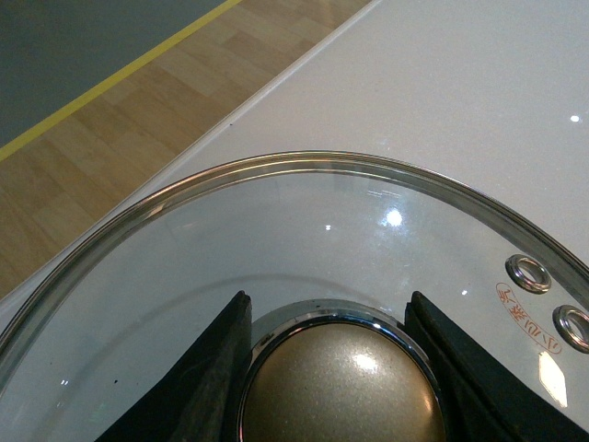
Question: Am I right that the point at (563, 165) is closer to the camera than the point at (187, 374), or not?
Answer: No

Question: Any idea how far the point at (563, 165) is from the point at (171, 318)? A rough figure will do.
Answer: 277 millimetres

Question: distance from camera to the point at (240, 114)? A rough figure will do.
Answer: 281 millimetres

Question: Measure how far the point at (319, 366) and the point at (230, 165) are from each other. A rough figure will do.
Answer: 121 millimetres

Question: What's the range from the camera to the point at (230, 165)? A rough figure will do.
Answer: 177 millimetres

